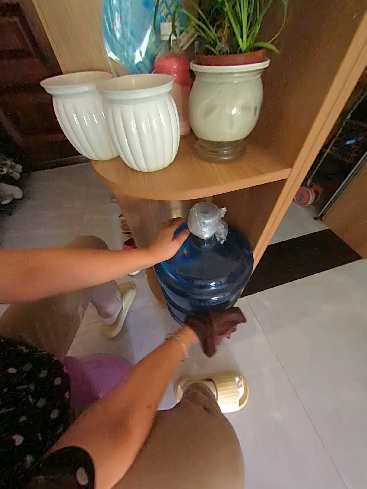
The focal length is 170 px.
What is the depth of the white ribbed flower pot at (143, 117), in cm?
27.3
